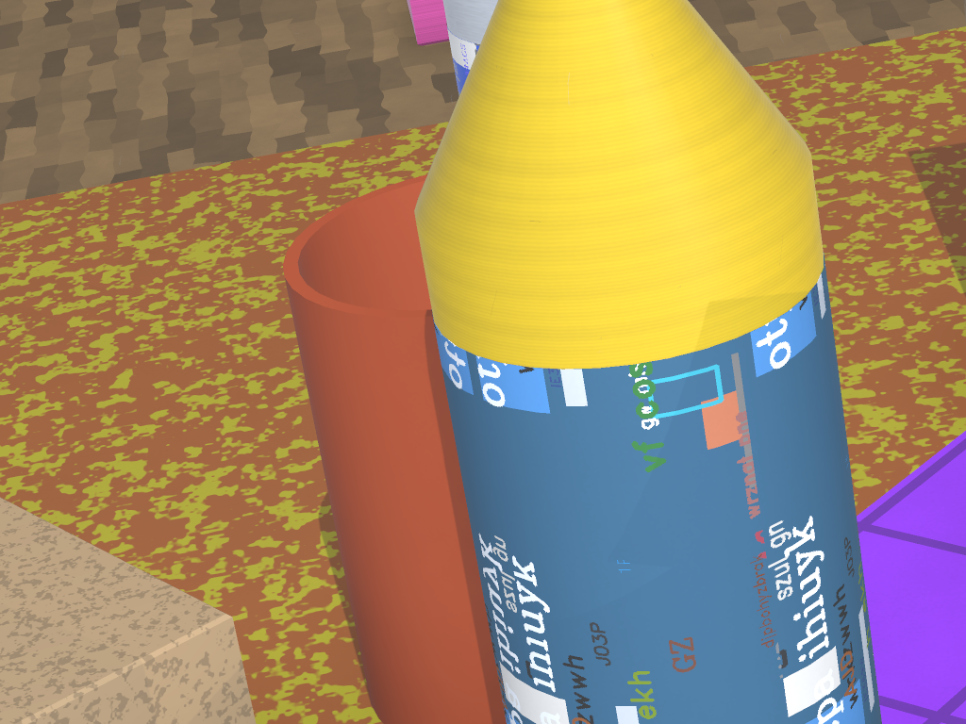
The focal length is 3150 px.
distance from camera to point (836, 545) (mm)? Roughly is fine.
553 millimeters
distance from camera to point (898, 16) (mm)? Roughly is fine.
3283 millimeters
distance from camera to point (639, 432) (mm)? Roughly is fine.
525 millimeters
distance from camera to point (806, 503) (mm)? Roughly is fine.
543 millimeters
